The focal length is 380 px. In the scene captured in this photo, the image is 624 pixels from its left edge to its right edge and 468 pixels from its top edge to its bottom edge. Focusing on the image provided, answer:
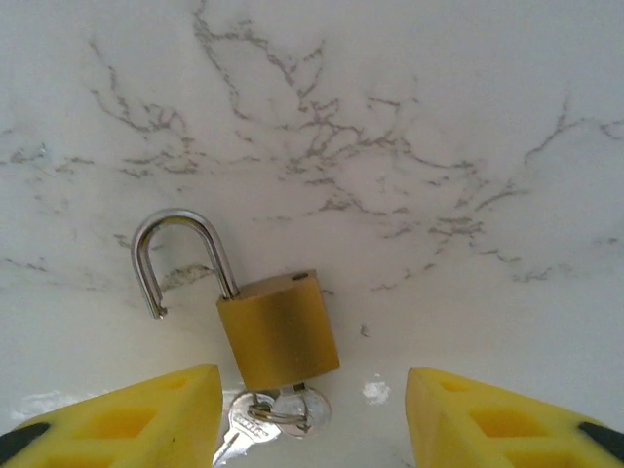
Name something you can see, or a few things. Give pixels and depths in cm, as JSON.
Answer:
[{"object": "marble table", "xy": [440, 146], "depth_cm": 9.7}, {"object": "brass padlock", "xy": [278, 331], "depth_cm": 8.9}, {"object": "shackle", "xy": [175, 253], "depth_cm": 9.4}, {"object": "keys", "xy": [268, 409], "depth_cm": 10.5}]

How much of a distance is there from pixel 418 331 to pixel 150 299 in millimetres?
71

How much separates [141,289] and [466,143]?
8.9cm

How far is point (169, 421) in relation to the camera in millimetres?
65

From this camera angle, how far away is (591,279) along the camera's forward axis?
0.109 m

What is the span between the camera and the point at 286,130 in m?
0.092

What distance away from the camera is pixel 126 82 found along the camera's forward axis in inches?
3.38

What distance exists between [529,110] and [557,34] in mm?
19

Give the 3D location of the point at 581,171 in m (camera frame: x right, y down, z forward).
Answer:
(0.073, -0.018, 0.102)

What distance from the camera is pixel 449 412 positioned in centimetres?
6.8

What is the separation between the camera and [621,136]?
10.2 centimetres

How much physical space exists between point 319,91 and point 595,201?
8.1cm

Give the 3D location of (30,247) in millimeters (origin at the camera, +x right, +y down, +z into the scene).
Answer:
(-67, 2, 90)

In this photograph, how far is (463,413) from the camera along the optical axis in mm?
68

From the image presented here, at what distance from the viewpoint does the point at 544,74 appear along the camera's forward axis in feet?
0.316

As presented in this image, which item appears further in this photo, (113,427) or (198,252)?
(198,252)

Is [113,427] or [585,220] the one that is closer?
[113,427]
